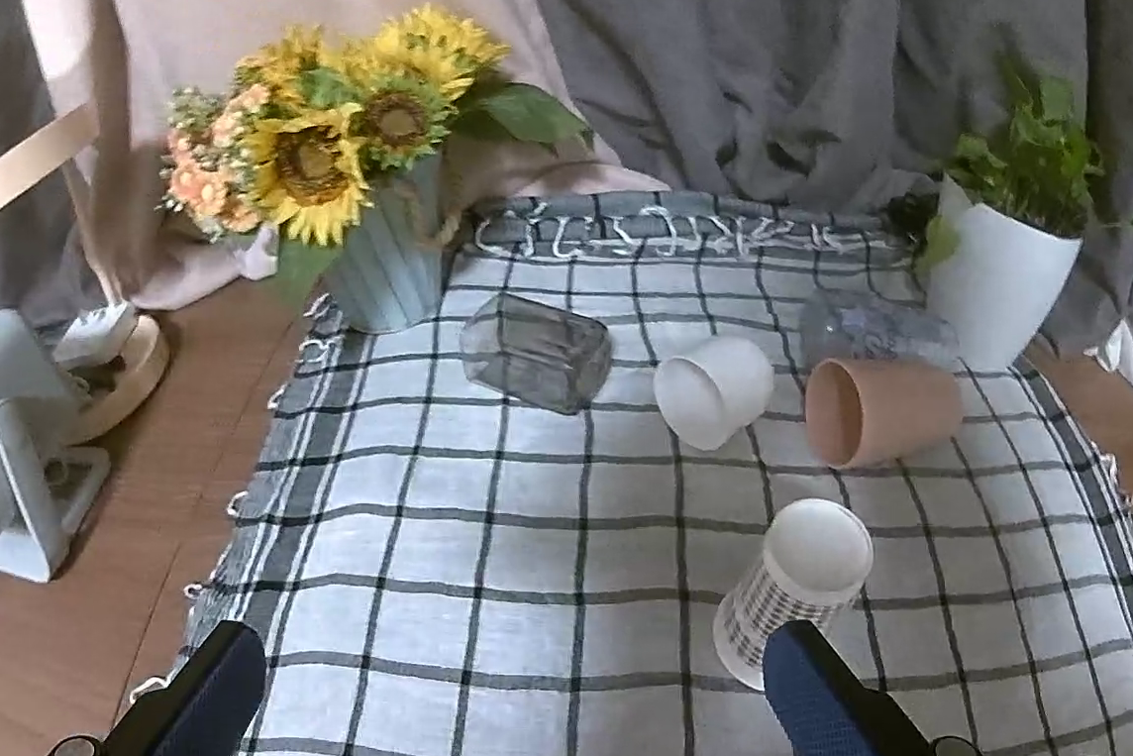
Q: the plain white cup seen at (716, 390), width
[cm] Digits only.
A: 5.9
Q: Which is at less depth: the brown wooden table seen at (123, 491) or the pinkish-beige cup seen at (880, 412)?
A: pinkish-beige cup
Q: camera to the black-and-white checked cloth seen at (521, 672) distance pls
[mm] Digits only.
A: 315
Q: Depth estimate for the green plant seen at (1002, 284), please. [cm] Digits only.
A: 36.1
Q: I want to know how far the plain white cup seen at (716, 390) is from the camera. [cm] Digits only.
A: 37.0
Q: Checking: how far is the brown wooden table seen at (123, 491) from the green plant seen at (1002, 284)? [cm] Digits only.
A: 75.5
